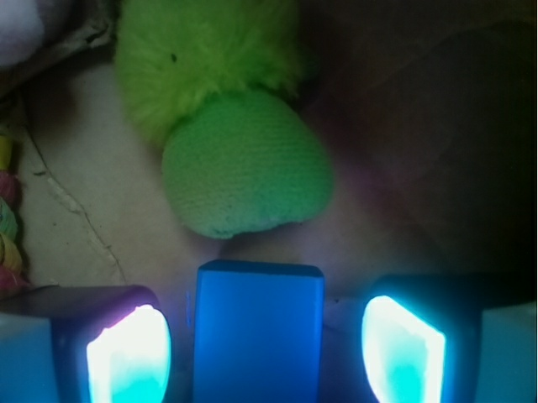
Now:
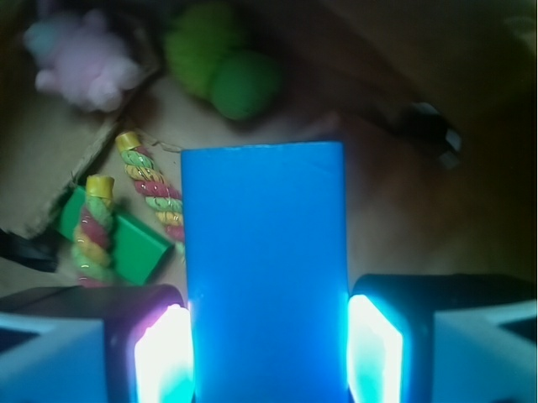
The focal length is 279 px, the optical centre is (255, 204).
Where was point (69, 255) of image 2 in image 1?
out of view
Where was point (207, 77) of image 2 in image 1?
[160, 105]
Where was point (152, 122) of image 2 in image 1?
[54, 134]
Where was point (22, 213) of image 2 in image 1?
out of view
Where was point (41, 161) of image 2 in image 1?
out of view
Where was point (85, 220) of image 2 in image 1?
out of view
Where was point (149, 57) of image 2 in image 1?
[91, 17]
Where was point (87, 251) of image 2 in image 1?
out of view
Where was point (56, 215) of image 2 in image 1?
out of view
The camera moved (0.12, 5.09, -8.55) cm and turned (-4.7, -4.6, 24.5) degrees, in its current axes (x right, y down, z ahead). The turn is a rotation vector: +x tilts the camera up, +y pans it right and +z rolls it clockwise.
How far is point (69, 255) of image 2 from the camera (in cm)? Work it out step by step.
Same point in image 1: out of view, so can't triangulate
Depth by eye ≈ 17.7 cm
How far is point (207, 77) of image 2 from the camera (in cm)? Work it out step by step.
Same point in image 1: (160, 105)
Lens distortion: small
With the camera's turn undone = (160, 105) rotated by (4.7, 4.6, -24.5) degrees = (145, 127)
Shift in x = 145 − 207 = -62 px
Pixels from centre = 145 − 255 = -110 px
Depth = (focal length × move right − pixels from centre × move ahead) ÷ shift = (279 × 0.12 − (-110) × (-8.55)) ÷ (-62) = (33.48 − 940.5) ÷ (-62) = -907.02 ÷ (-62) = 14.6 cm
